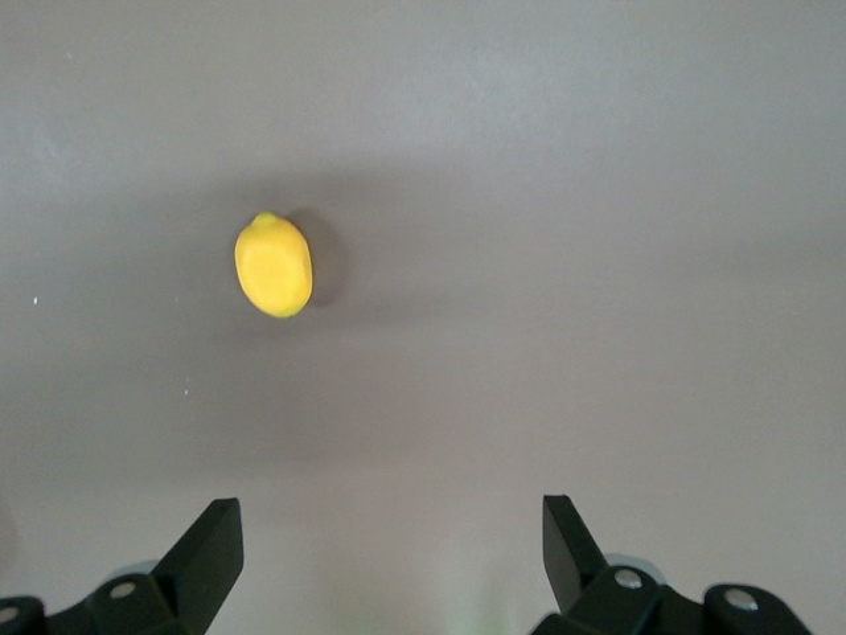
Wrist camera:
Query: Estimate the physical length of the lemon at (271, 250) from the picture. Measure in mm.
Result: 87 mm
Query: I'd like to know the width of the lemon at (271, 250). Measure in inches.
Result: 2.4 in
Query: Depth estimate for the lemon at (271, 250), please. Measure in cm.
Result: 42.1 cm
